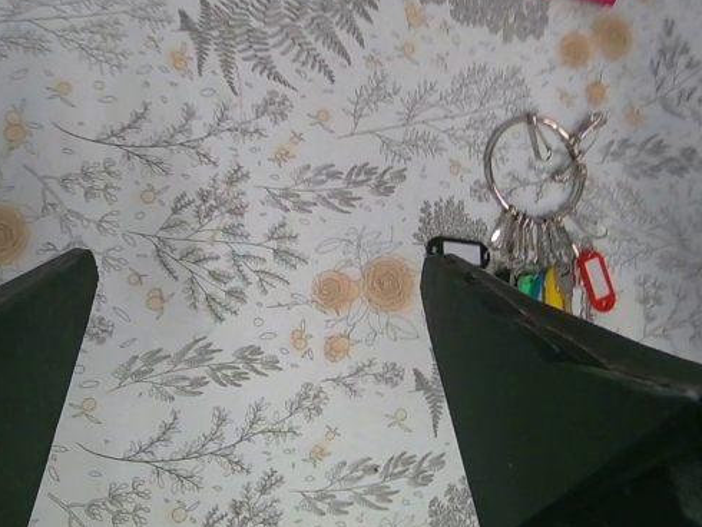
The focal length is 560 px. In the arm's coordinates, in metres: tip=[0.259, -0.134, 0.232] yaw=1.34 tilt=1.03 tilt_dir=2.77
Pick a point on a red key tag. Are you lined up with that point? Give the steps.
Red key tag: at (592, 268)
Spot straight below the gripper: (185, 270)
Error right in the image ≈ 0.310 m
Error up in the image ≈ 0.000 m
Image right, in the arm's axes = (cos(yaw), sin(yaw)) = (cos(1.34), sin(1.34)) = (0.229, 0.973)
Image up, in the arm's axes = (-sin(yaw), cos(yaw)) = (-0.973, 0.229)
Move = error right × image right + error up × image up = 0.310 × (0.229, 0.973) + 0.000 × (-0.973, 0.229) = (0.071, 0.302) m
New position = tip + move = (0.259, -0.134) + (0.071, 0.302) = (0.330, 0.168) m
Length of the move = √(0.071² + 0.302²) = 0.310 m
Lined up (within 0.02 m)? 0.310 ≥ 0.02, so no
